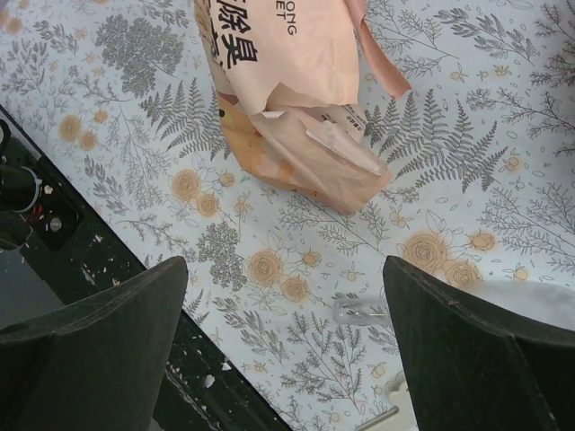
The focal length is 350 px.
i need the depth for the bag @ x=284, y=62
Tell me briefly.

Estimated at 0.238 metres.

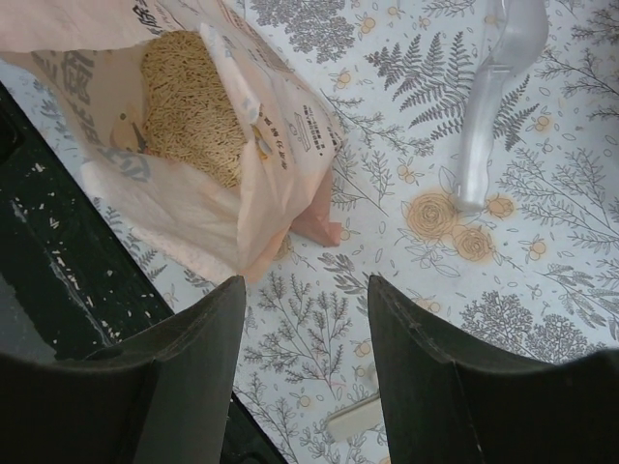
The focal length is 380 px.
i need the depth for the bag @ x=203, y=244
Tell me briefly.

Estimated at 0.182 metres.

